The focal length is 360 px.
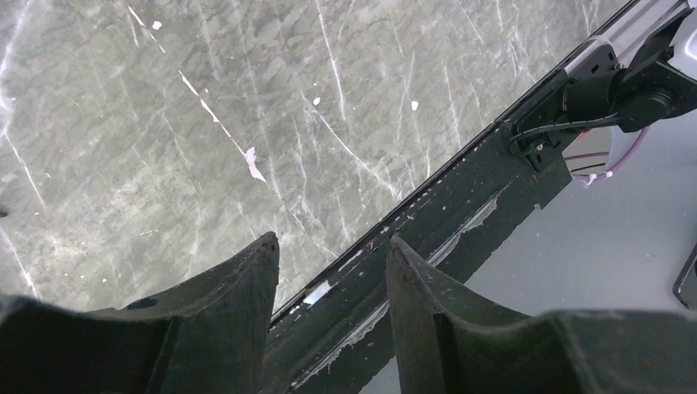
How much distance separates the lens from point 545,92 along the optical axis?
435 mm

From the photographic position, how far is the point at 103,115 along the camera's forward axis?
27.3cm

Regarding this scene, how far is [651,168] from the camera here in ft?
1.71

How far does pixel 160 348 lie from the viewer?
56mm

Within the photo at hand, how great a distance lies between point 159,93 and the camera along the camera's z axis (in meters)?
0.29

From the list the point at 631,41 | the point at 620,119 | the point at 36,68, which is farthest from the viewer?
the point at 631,41

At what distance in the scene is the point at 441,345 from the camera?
0.06 meters

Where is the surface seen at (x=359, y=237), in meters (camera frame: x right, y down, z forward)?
(0.012, 0.039, 0.359)

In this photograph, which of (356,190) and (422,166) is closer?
(356,190)

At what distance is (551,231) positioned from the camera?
45.2 cm

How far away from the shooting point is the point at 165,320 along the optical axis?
0.06m

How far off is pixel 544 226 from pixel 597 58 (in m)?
0.23

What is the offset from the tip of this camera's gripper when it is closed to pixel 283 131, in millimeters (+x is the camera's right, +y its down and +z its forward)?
(-52, -79, 176)

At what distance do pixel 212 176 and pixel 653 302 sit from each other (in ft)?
2.19

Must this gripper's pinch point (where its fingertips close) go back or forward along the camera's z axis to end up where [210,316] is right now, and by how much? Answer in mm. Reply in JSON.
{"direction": "back", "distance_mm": 74}

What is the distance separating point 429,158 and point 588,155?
0.812ft

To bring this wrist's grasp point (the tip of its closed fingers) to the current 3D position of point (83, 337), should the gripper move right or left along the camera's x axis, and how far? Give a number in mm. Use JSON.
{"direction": "left", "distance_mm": 27}

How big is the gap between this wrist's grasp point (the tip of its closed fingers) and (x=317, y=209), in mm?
194

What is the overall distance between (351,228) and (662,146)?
0.52 meters

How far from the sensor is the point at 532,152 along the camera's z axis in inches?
16.66

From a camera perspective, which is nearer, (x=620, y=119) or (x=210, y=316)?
(x=210, y=316)

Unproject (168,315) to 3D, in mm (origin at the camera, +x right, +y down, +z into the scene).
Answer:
(-32, 21, 63)

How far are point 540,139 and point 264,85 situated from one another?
0.33 metres

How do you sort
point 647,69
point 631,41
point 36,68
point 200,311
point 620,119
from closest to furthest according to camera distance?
1. point 200,311
2. point 36,68
3. point 647,69
4. point 620,119
5. point 631,41

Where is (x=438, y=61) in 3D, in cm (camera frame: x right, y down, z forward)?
(9.8, -14.8, 38.0)

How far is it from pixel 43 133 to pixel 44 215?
0.06m

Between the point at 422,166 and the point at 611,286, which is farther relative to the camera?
the point at 611,286
